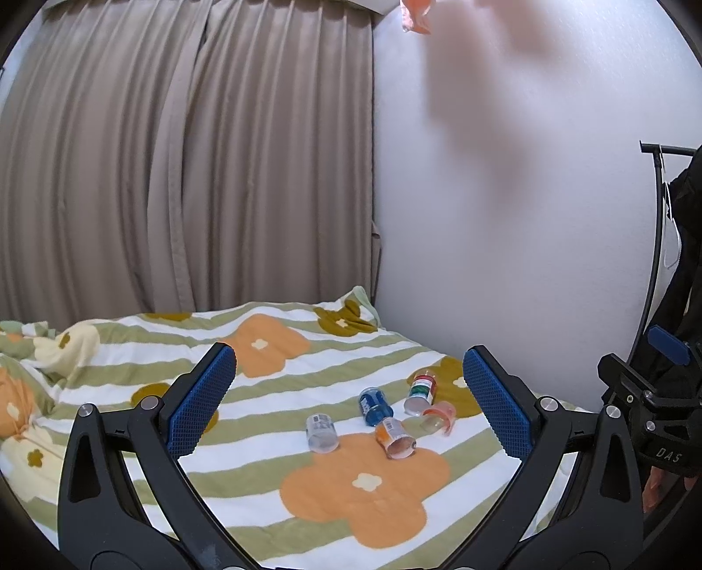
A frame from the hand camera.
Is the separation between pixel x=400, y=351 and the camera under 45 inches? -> Yes
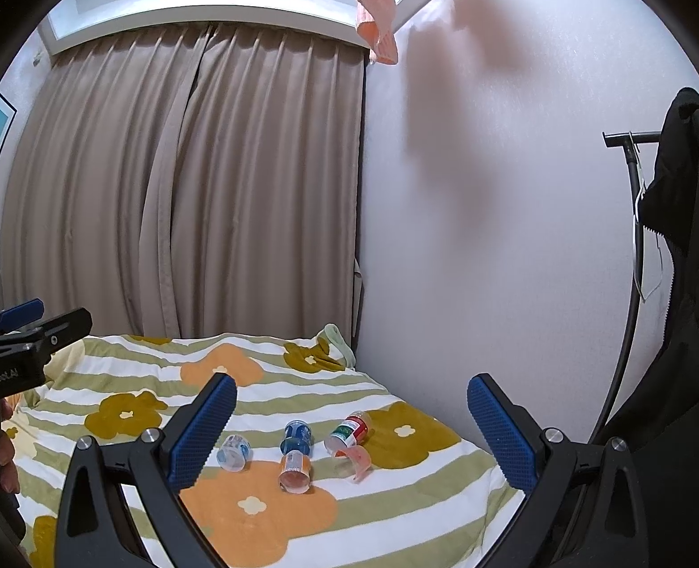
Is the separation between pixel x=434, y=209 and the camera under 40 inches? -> Yes
